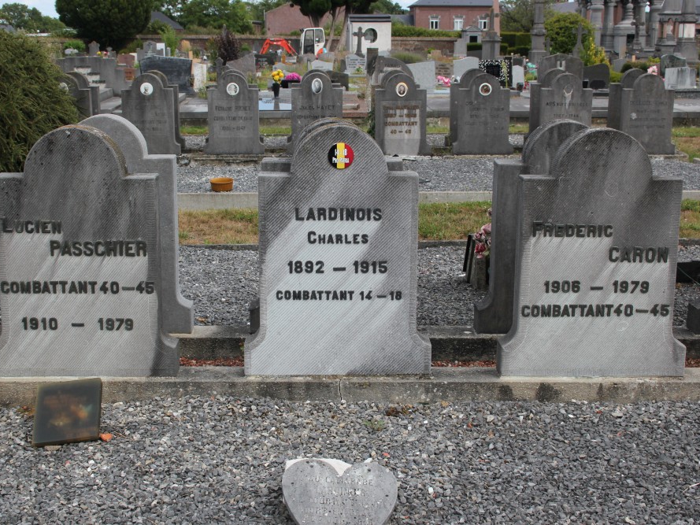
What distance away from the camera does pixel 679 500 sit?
4086mm

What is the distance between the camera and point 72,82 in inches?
638

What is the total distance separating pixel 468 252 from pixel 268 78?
1103 inches

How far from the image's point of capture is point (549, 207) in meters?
5.09

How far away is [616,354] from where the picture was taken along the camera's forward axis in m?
5.26

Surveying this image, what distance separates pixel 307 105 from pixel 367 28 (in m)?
39.5

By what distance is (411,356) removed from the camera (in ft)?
17.2

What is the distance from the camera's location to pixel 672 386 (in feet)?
16.9

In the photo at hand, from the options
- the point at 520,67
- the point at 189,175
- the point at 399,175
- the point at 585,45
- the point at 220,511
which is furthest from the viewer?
the point at 585,45

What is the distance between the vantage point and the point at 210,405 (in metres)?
4.99

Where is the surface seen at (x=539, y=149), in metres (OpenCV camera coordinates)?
(1.39, -0.83, 6.34)

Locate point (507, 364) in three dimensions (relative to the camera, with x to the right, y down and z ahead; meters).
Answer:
(0.95, 0.61, 5.21)

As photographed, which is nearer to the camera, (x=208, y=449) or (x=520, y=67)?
(x=208, y=449)

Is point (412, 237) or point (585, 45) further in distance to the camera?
point (585, 45)

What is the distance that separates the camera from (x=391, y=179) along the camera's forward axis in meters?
5.09

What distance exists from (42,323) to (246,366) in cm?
125

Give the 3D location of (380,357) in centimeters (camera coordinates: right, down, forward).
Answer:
(19, 58, 526)

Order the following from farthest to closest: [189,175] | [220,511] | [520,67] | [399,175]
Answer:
1. [520,67]
2. [189,175]
3. [399,175]
4. [220,511]

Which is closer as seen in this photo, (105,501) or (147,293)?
(105,501)

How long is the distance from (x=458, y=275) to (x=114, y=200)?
13.2 feet

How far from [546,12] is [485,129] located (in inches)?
2426

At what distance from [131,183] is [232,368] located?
128 cm

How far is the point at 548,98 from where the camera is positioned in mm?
16483
